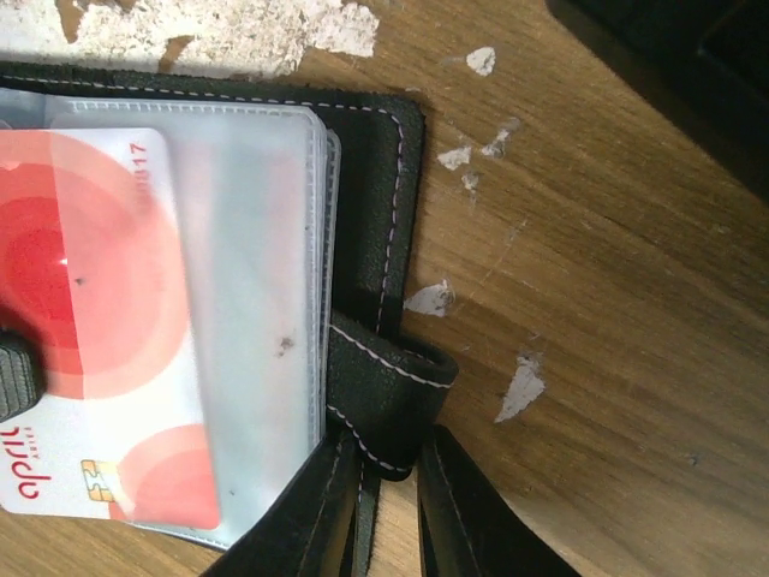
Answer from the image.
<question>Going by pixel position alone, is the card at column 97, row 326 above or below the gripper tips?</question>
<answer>above</answer>
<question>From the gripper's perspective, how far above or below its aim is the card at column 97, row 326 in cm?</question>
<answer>up: 2.5</answer>
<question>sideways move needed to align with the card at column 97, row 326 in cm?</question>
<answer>left: 5.7</answer>
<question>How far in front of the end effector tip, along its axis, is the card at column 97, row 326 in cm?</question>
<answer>0.7</answer>
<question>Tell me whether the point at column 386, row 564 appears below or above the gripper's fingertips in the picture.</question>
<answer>below</answer>
